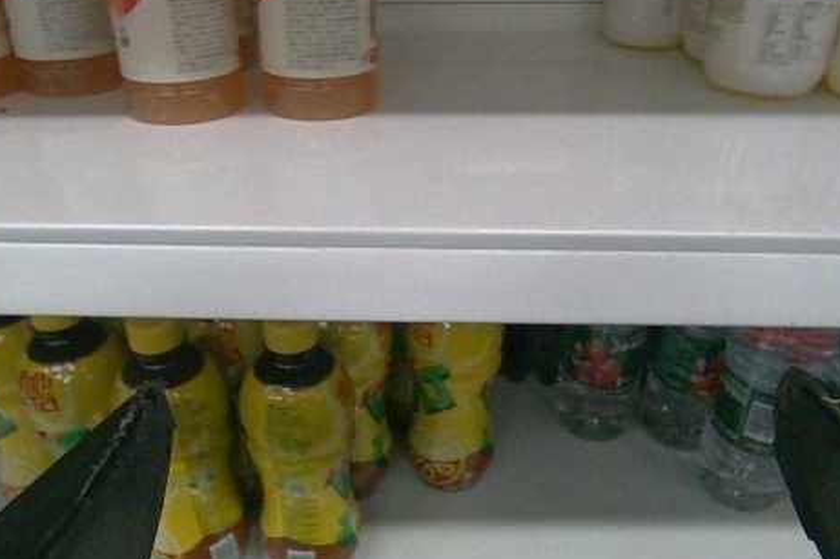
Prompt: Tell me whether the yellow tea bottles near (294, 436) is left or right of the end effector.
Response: left

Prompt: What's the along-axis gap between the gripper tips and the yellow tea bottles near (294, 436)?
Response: Looks like 22.1 centimetres.

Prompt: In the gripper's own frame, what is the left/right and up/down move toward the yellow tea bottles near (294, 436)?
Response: Move the gripper 6.5 centimetres to the left and 22.2 centimetres down.

